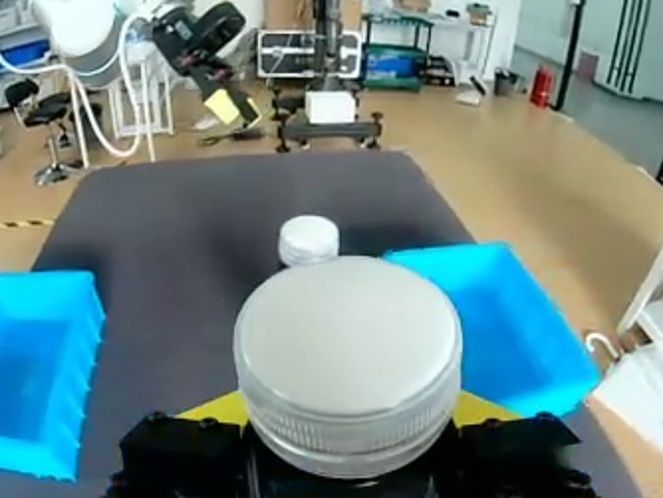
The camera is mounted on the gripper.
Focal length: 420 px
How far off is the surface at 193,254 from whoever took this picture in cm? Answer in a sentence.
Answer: From the viewpoint of this photo, the surface at 193,254 is 56.7 cm away.
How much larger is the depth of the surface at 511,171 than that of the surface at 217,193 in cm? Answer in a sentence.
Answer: With the surface at 217,193 set to zero depth, the surface at 511,171 sits at 187.3 cm.
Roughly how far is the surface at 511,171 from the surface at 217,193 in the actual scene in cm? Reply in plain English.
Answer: Straight-line distance, the surface at 511,171 to the surface at 217,193: 236.5 cm.
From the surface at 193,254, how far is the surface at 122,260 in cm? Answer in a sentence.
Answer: In the real scene, the surface at 193,254 and the surface at 122,260 are separated by 10.7 cm, point to point.
